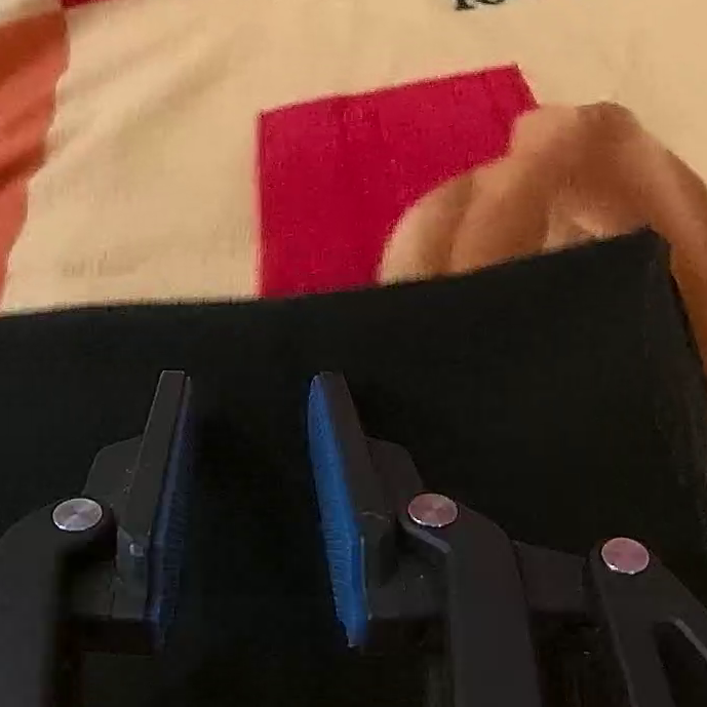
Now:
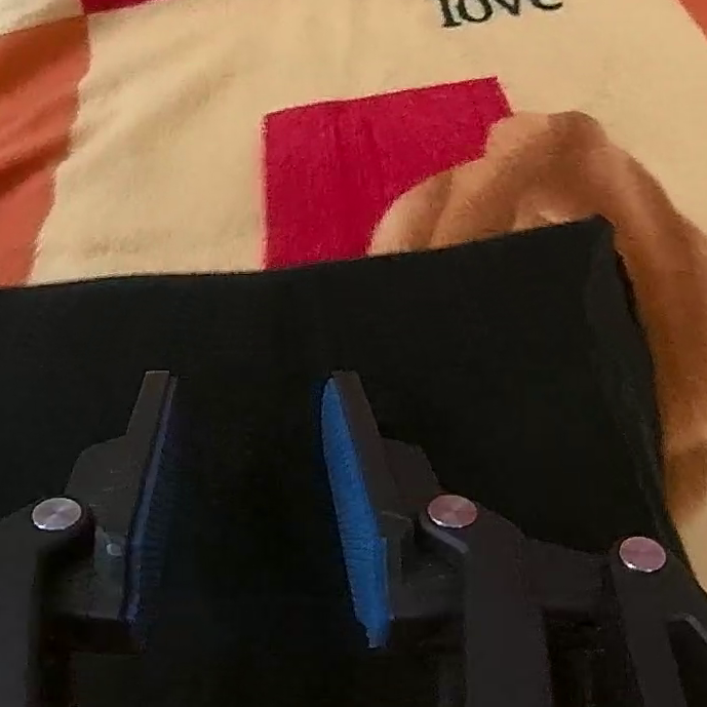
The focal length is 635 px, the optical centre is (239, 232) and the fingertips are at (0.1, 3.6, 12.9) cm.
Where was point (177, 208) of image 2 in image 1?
[163, 219]
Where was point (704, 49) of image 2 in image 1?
out of view
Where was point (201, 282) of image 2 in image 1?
[191, 309]
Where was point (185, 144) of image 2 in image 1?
[172, 146]
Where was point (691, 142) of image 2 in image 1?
out of view
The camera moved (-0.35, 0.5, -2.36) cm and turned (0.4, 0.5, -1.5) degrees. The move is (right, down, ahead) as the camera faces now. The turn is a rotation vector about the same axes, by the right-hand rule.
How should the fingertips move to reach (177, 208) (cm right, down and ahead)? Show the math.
Match in image 1: (163, 219)
Lens distortion: small
Corrected for the turn = (163, 219) rotated by (-0.4, -0.5, 1.5) degrees = (158, 221)
Parallax in x = 158 − 177 = -19 px
Pixels from centre = 158 − 239 = -81 px
Depth = (focal length × move right − pixels from centre × move ahead) ÷ parallax = (635 × (-0.35) − (-81) × (-2.36)) ÷ (-19) = (-222.25 − 191.16) ÷ (-19) = -413.41 ÷ (-19) = 21.8 cm
Right of the camera = (x − centre x) × depth ÷ focal length = (177 − 239) × 21.8 ÷ 635 = -2.1 cm
Down from the camera = (y − centre y) × depth ÷ focal length = (208 − 232) × 21.8 ÷ 635 = -0.8 cm
From the fingertips = (right, down, depth) − fingertips = (-2.1, -0.8, 21.8) − (0.1, 3.6, 12.9) = (-2.2, -4.4, 8.9) cm
Is that point where the fingertips would close? no
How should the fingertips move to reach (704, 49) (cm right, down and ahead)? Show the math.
Match in image 1: out of view, so can't triangulate
Depth ≈ 18.1 cm
Right of the camera ≈ 17.2 cm
Down from the camera ≈ -6.8 cm
From the fingertips = (right, down, depth) − fingertips = (17.2, -6.8, 18.1) − (0.1, 3.6, 12.9) = (17.1, -10.4, 5.2) cm
Is that point where the fingertips would close? no
